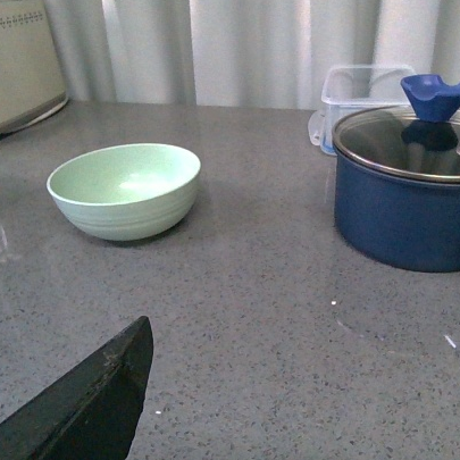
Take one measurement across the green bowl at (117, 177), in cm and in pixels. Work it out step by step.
Physical size ≈ 11.9 cm
Opposite edges: (54, 201), (197, 183)
Apparent size = √((197 − 54)² + (201 − 183)²) = 144 px
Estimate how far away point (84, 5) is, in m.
0.751
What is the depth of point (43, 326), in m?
0.322
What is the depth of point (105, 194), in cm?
45.8
